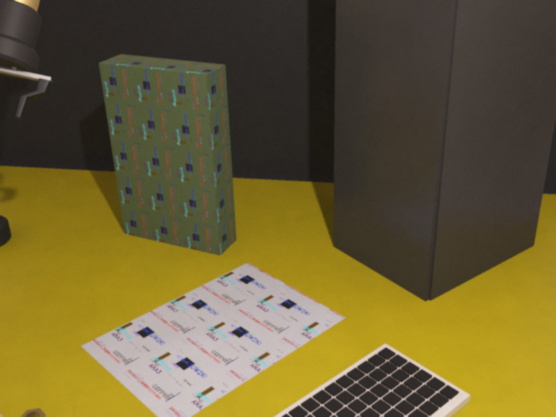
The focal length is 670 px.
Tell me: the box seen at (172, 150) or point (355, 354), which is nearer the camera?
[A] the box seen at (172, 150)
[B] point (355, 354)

B

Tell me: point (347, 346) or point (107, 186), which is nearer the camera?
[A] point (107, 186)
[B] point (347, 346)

B

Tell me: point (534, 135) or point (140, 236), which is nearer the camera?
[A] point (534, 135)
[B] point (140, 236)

A

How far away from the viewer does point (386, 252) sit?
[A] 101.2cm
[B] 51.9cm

A

